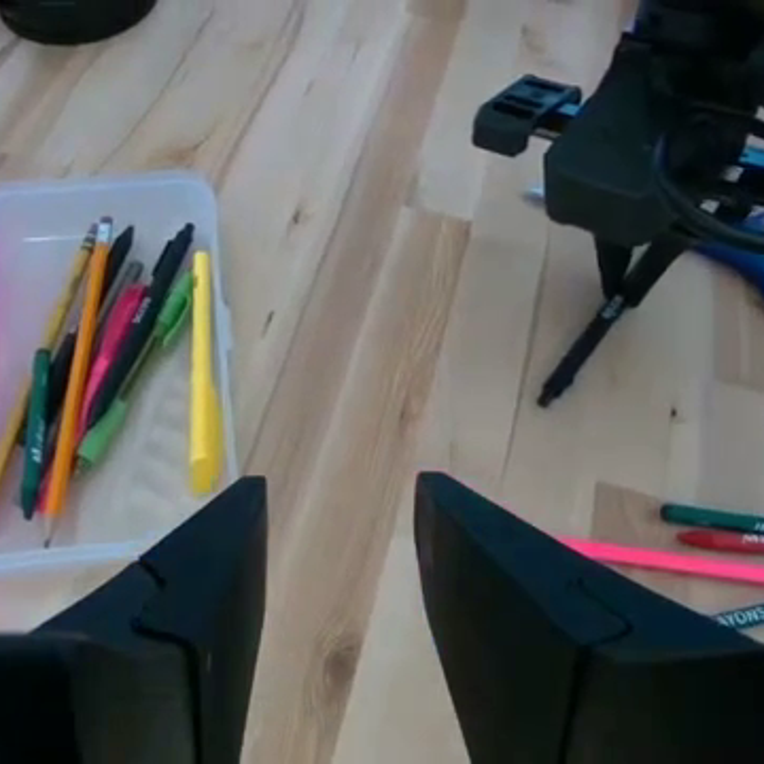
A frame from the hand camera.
How would you describe where the red crayon is, relative to the fingers, on all three gripper axes in m? Number only. Use signs: + is right and down and forward.
=> [+0.184, +0.115, +0.172]
Looking at this frame, how far are the fingertips from the yellow highlighter at pixel <204, 404> in m? Number only.
=> 0.235
Sideways, where's the yellow pencil at pixel <88, 245> compared to the fingertips in m? Number only. Use signs: + is right.
=> -0.121
How far is the yellow pencil at pixel <88, 245> in front of your fingers, counting only the direction they point in m? Number only.
=> 0.297
